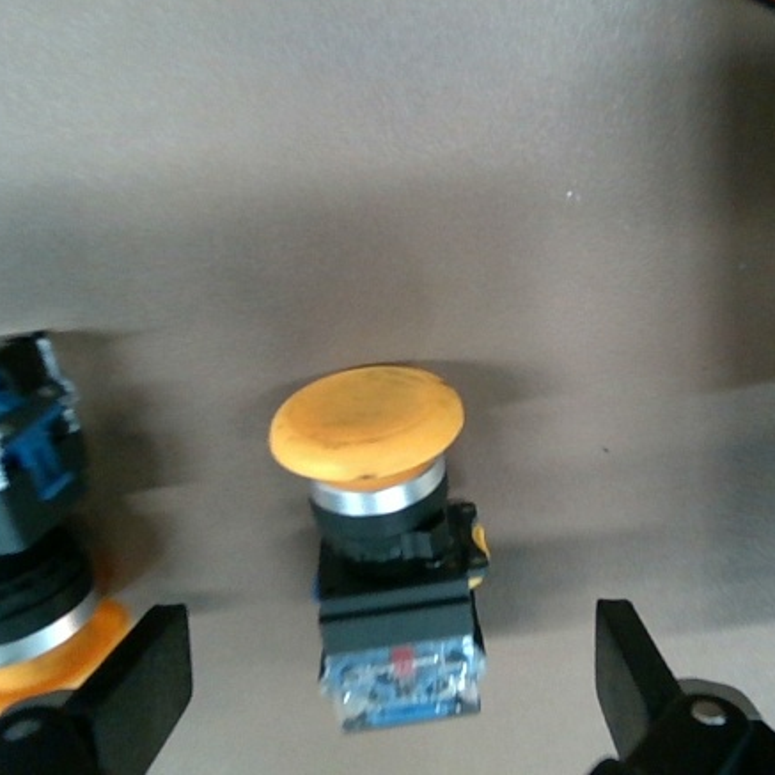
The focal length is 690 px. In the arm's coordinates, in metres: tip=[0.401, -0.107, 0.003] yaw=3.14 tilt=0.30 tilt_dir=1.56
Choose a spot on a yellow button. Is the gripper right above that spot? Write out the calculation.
Yellow button: pixel (366, 428)
Where the gripper would land: (396, 617)
Gap right in the picture ~ -0.002 m
Gap up in the picture ~ 0.057 m
Picture right, in the arm's axes = (cos(yaw), sin(yaw)) = (cos(3.14), sin(3.14)) = (-1.000, 0.002)
Picture up, in the arm's axes = (-sin(yaw), cos(yaw)) = (-0.002, -1.000)
Move = gap right * picture right + gap up * picture up = -0.002 * (-1.000, 0.002) + 0.057 * (-0.002, -1.000) = (0.002, -0.057) m
Goal = tip + move = (0.401, -0.107) + (0.002, -0.057) = (0.403, -0.164) m
Distance to move = sqrt(0.002**2 + (-0.057)**2) = 0.057 m
Lined up (within 0.02 m)? 0.057 >= 0.02, so no
